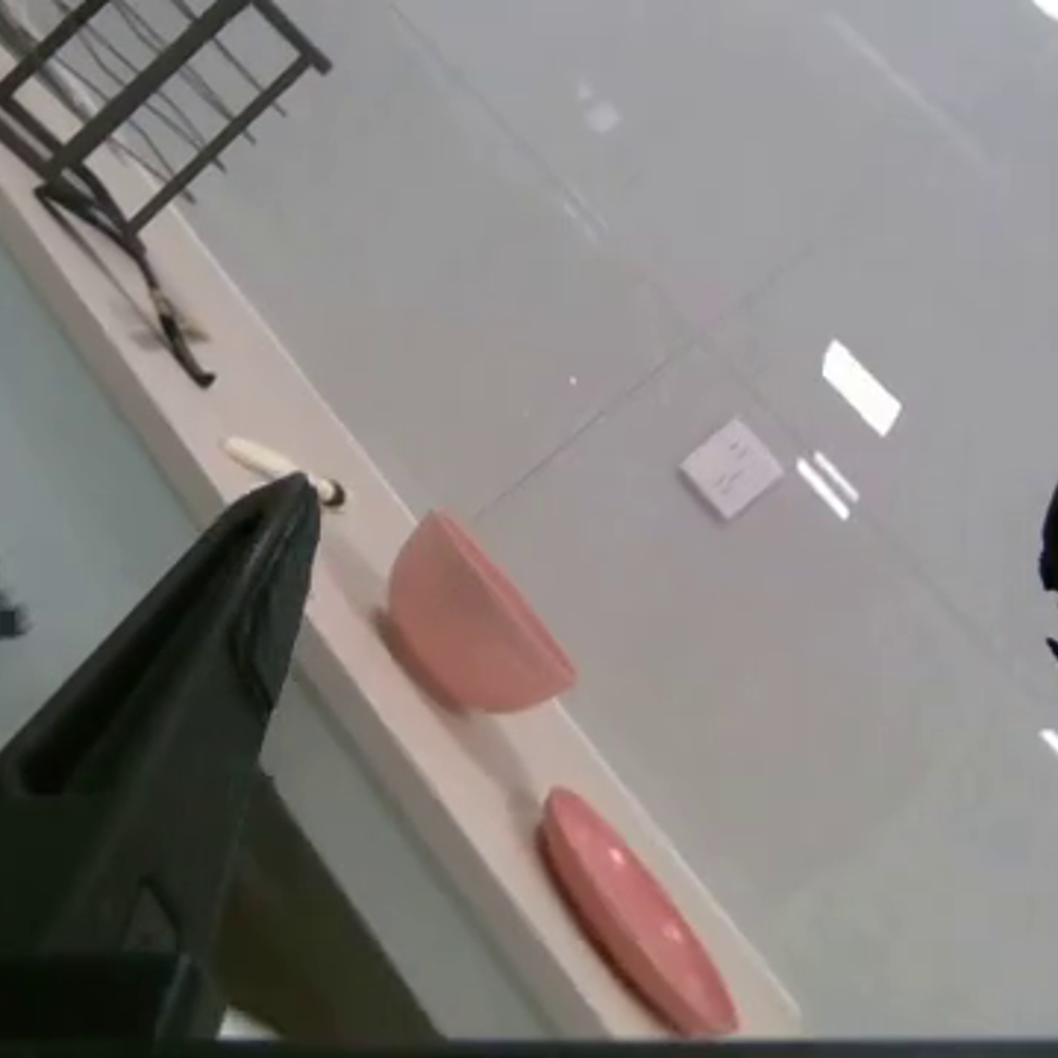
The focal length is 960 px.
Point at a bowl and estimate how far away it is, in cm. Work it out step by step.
Position in the image: (471, 624)
Edge pixels: (401, 557), (529, 706)
Size in the image = sqrt((529 - 401)^2 + (706 - 557)^2) = 196 px
Physical size: about 12.0 cm
Distance = focal length * physical size / size in the image = 960 * 12.0 / 196 = 58.8 cm
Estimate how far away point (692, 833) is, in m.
0.996
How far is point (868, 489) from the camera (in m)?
1.027
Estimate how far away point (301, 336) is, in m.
1.183
